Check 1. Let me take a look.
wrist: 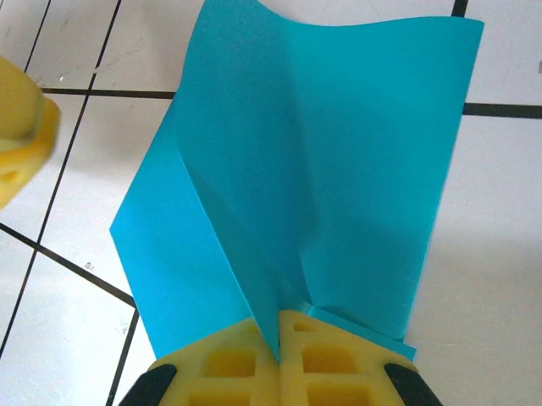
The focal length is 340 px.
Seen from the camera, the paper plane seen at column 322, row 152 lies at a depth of 0.121 metres.
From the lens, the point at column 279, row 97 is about 0.127 metres away.
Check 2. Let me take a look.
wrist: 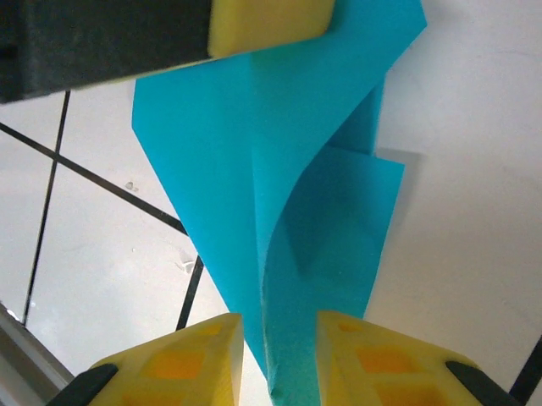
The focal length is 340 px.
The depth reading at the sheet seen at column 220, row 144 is 0.116 metres.
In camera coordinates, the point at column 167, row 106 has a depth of 0.126 metres.
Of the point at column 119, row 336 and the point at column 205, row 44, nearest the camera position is the point at column 205, row 44.
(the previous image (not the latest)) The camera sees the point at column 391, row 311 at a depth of 0.099 metres.
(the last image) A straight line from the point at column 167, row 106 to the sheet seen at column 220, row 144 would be 0.029 metres long.
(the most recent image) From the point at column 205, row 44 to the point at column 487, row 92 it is 0.069 metres.
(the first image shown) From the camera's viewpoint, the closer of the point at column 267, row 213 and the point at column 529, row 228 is the point at column 529, row 228.
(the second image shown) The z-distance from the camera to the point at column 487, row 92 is 0.082 metres.
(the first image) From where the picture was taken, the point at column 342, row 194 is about 0.115 metres away.
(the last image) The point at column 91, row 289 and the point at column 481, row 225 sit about 0.159 metres from each other.
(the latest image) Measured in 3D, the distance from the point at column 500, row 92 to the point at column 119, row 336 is 0.165 metres.
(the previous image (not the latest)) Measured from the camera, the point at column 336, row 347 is 0.070 metres away.
